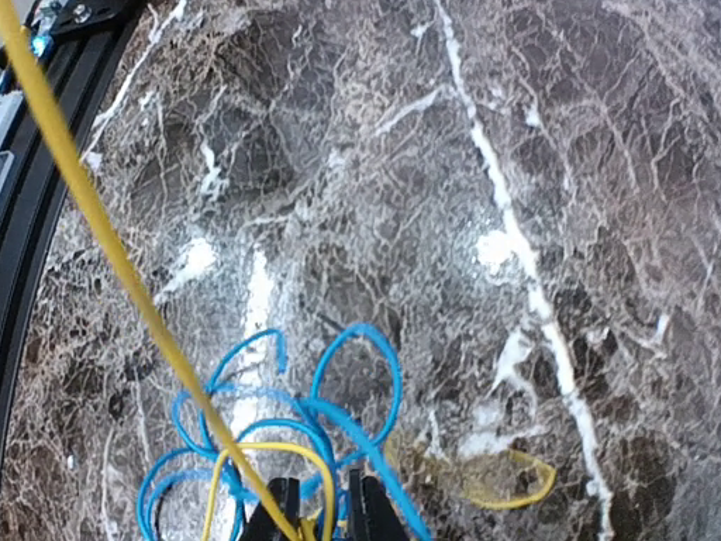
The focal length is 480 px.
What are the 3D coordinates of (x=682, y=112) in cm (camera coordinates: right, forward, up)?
(14.2, 17.1, 6.7)

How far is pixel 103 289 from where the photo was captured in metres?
0.183

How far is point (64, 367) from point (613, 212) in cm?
22.5

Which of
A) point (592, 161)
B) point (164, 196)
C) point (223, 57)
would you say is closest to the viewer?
point (592, 161)

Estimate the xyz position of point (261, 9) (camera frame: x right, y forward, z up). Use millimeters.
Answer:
(-52, 233, 143)

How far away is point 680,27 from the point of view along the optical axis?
0.617 ft

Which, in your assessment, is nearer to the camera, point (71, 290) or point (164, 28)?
point (71, 290)

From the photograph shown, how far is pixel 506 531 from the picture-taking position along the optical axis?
130 mm

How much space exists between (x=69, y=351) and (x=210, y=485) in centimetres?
8.5

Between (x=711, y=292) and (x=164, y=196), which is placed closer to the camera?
(x=711, y=292)

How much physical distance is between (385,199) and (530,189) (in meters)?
0.054

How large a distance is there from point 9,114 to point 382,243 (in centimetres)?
25.9

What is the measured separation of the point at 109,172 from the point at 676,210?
0.247 metres

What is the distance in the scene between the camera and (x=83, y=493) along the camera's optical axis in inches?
5.95

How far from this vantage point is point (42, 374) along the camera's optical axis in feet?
0.567

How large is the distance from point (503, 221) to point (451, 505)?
0.318 ft

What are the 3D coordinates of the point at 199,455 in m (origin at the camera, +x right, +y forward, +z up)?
(-0.055, 0.152, -0.065)

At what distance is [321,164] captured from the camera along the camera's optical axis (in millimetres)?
188

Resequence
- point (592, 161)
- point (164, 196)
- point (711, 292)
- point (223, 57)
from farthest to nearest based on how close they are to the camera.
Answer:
point (223, 57) > point (164, 196) > point (592, 161) > point (711, 292)

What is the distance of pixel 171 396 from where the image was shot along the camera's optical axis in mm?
162

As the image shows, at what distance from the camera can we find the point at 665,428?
13.1cm

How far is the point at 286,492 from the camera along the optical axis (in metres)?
0.084

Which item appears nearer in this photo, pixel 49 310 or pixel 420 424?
pixel 420 424
